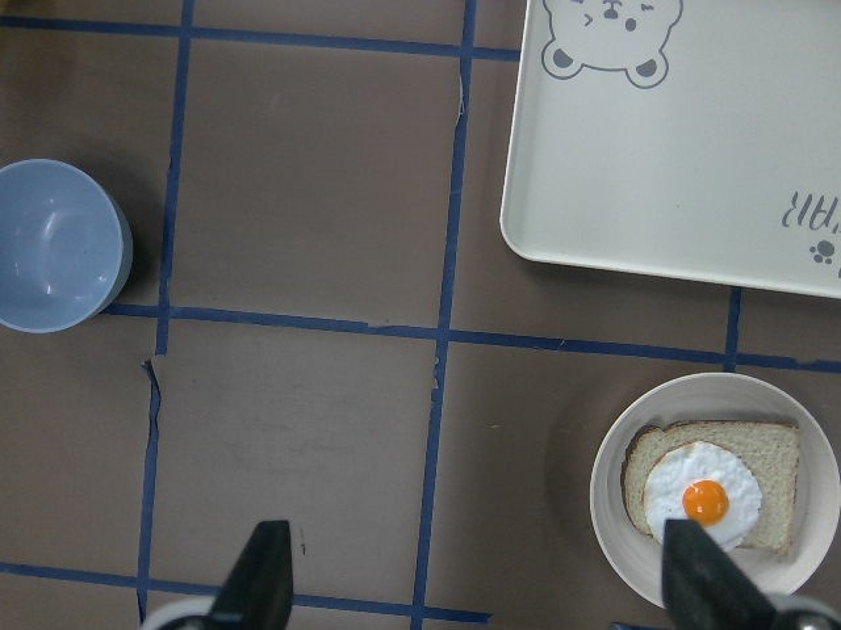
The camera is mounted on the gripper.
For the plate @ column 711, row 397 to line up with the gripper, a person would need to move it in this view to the left.
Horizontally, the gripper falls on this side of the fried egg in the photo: left
